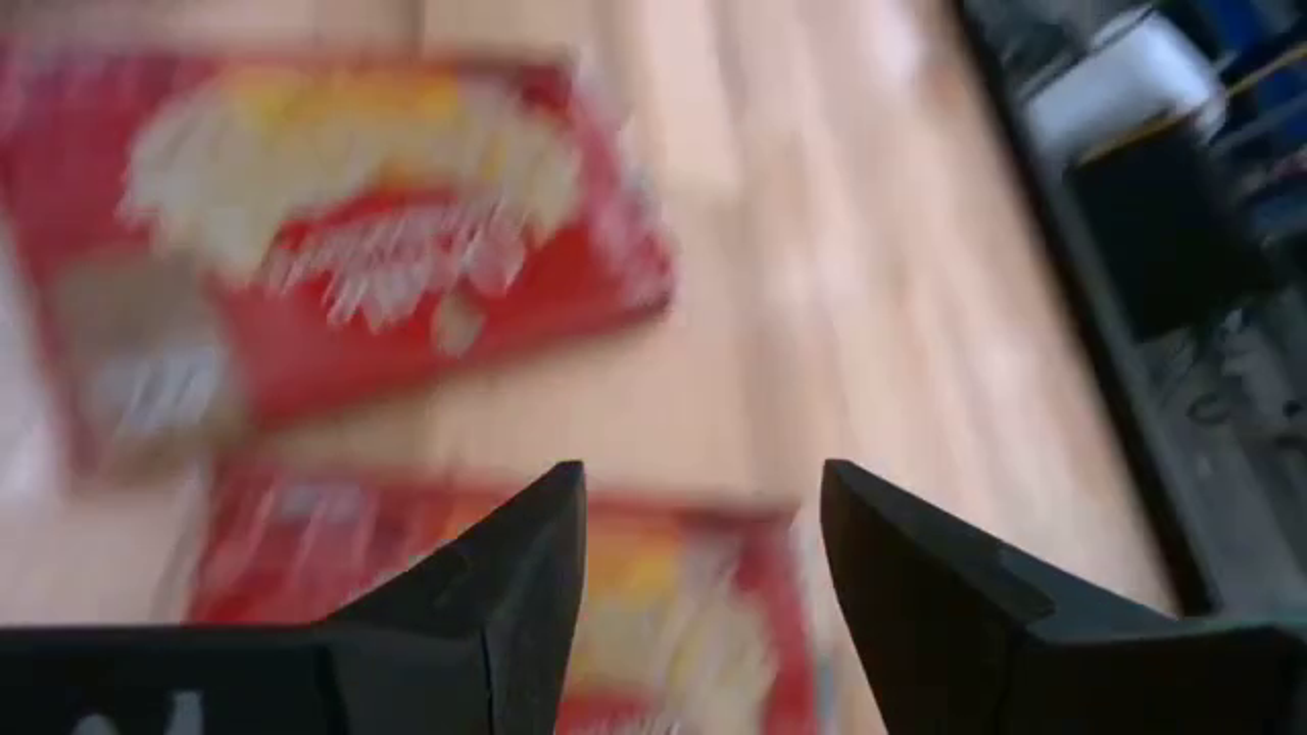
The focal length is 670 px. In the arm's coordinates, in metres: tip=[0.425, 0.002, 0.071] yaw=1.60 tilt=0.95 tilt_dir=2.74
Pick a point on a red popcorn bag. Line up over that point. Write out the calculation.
Red popcorn bag: at (691, 656)
Where the gripper would land: (530, 570)
Gap right in the image ≈ 0.042 m
Gap up in the image ≈ -0.019 m
Image right, in the arm's axes = (cos(yaw), sin(yaw)) = (cos(1.60), sin(1.60)) = (-0.029, 1.000)
Image up, in the arm's axes = (-sin(yaw), cos(yaw)) = (-1.000, -0.029)
Move = gap right × image right + gap up × image up = 0.042 × (-0.029, 1.000) + (-0.019) × (-1.000, -0.029) = (0.018, 0.043) m
New position = tip + move = (0.425, 0.002) + (0.018, 0.043) = (0.443, 0.045) m
Distance to move = √(0.018² + 0.043²) = 0.047 m
Lined up before moving (within 0.02 m)? 0.047 ≥ 0.02, so no
